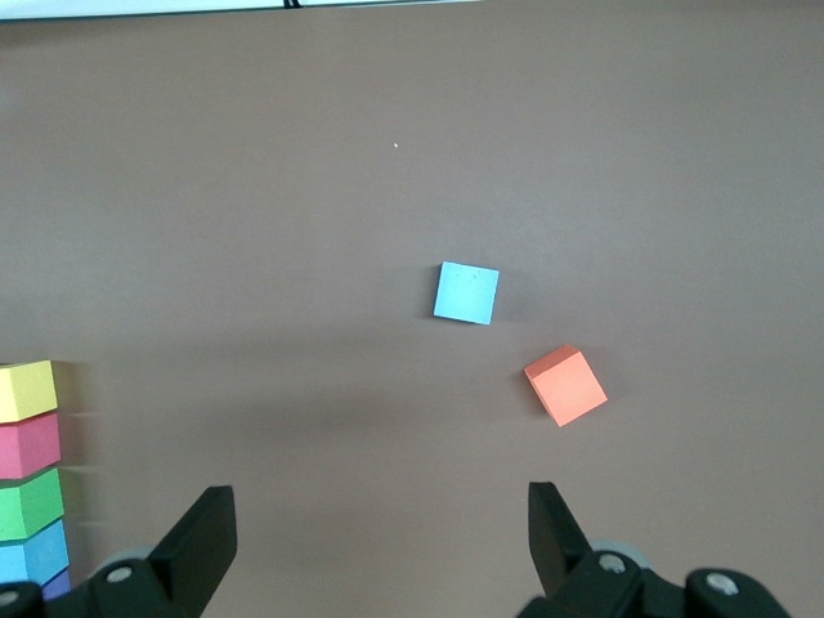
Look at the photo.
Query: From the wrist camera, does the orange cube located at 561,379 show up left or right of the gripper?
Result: From the hand's current position, the orange cube located at 561,379 is to the right.
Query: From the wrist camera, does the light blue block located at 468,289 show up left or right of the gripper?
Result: From the hand's current position, the light blue block located at 468,289 is to the right.
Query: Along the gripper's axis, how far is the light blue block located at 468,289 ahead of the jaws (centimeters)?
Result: In the pointing direction, the distance still to close between the jaws and the light blue block located at 468,289 is 37.9 centimeters.
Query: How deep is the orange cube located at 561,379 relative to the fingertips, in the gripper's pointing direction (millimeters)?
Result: Along the tool axis, the orange cube located at 561,379 sits beyond the tool tip by 369 millimeters.
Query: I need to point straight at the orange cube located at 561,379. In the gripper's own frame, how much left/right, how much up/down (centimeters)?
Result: To line the gripper up with the orange cube located at 561,379 in its own frame, it should move 17.3 centimeters right and 5.7 centimeters down.
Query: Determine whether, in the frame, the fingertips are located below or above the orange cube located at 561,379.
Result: The fingertips appear below the orange cube located at 561,379 in the frame.
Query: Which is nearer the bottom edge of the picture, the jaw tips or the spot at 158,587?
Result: The spot at 158,587 is nearer the bottom of the picture than the jaw tips.
